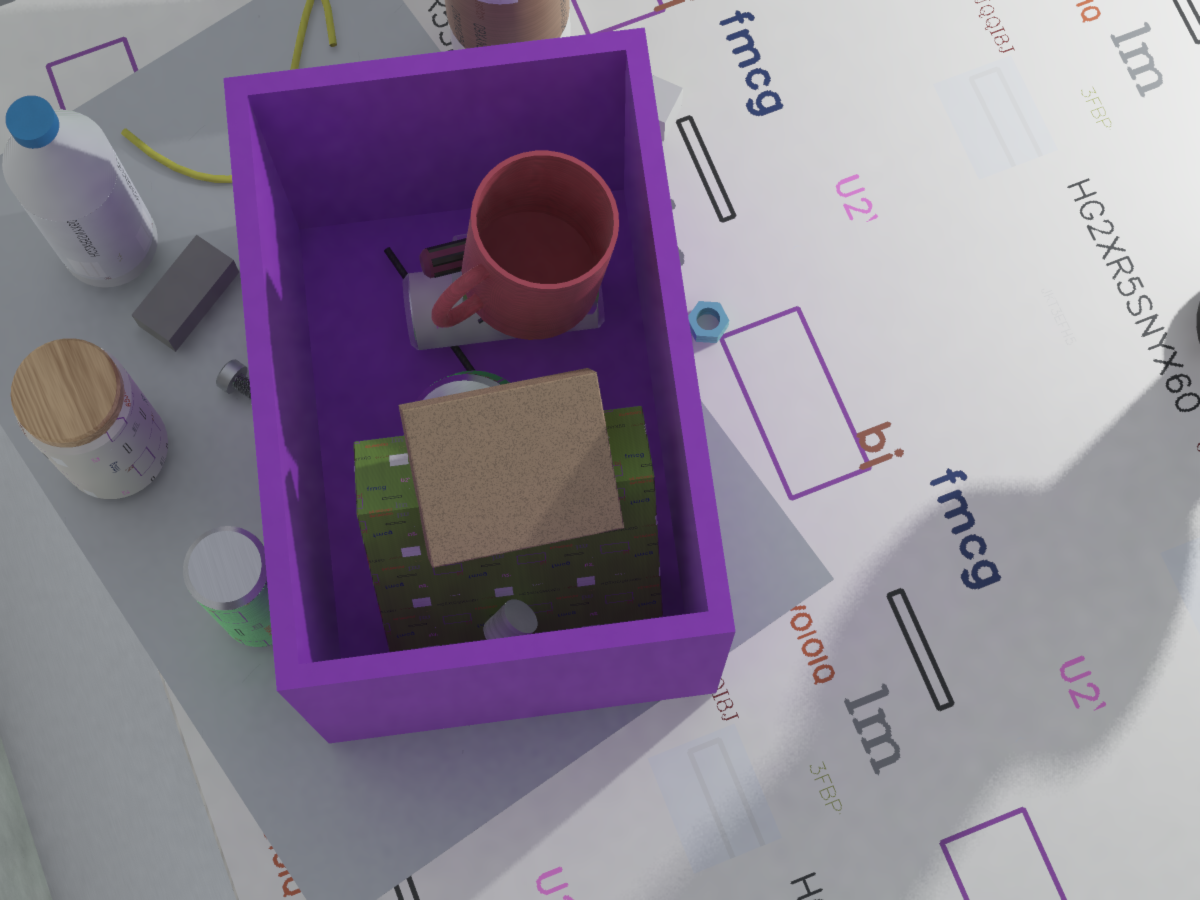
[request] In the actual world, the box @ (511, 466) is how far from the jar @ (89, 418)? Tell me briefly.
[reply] Straight line: 0.28 m.
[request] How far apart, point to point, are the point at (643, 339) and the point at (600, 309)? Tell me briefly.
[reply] I get 0.05 m.
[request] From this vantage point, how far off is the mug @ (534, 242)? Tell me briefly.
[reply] 1.29 m from the camera.
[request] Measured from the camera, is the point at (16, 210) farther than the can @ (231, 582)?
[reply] Yes
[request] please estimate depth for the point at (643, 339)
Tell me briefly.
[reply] It's 1.43 m away.
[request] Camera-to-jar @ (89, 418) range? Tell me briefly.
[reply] Depth: 1.28 m.
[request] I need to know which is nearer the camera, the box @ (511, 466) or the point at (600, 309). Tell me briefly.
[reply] It's the box @ (511, 466).
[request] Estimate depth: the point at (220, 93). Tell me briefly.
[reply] Looks like 1.49 m.
